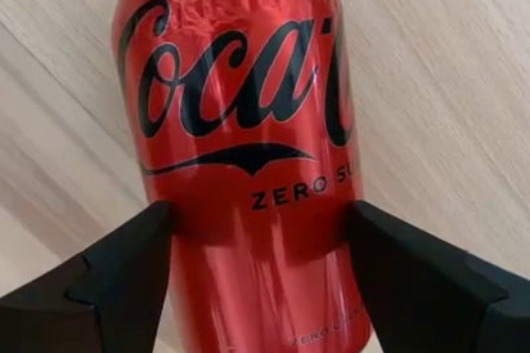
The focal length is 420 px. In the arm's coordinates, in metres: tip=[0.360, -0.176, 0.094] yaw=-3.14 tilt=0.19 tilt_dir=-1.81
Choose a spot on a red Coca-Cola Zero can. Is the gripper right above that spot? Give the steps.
Red Coca-Cola Zero can: pixel (241, 156)
Going straight down, the gripper lands at: (265, 216)
Error right in the image ≈ -0.007 m
Error up in the image ≈ 0.017 m
Image right, in the arm's axes = (cos(yaw), sin(yaw)) = (cos(-3.14), sin(-3.14)) = (-1.000, -0.002)
Image up, in the arm's axes = (-sin(yaw), cos(yaw)) = (0.002, -1.000)
Move = error right × image right + error up × image up = -0.007 × (-1.000, -0.002) + 0.017 × (0.002, -1.000) = (0.007, -0.017) m
Target = tip + move = (0.360, -0.176) + (0.007, -0.017) = (0.367, -0.193) m
Distance to move = √(0.007² + (-0.017)²) = 0.018 m
Lined up (within 0.02 m)? 0.018 < 0.02, so yes
